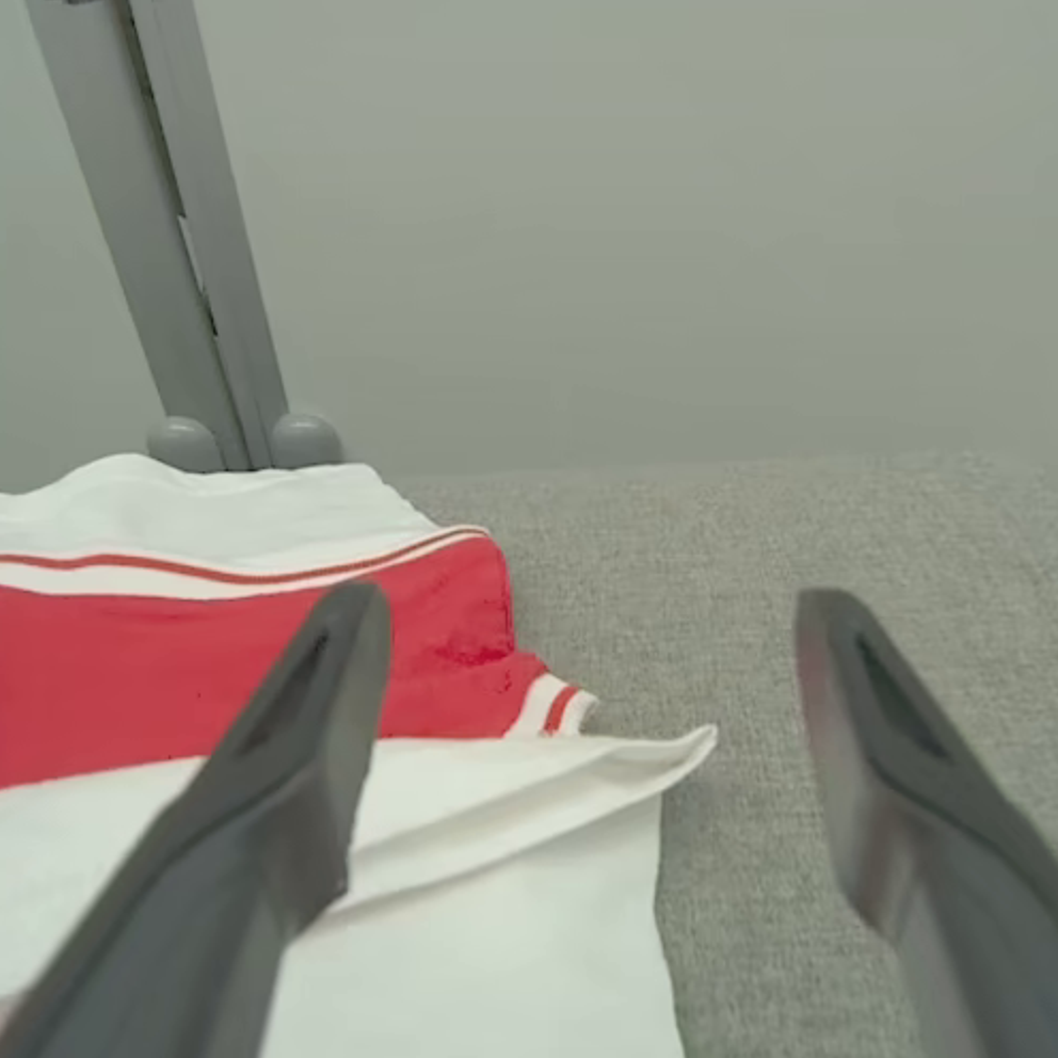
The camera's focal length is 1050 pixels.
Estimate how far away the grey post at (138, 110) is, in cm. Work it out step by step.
Physical span ≈ 7.9 cm
Endpoints: (68, 131), (212, 89)
Apparent span = √((212 − 68)² + (131 − 89)²) = 150 px
Distance = focal length × physical span ÷ apparent span = 1050 × 7.9 ÷ 150 = 55.3 cm
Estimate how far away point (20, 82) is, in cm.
51.3
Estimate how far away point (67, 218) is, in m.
0.552
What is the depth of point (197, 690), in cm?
22.3
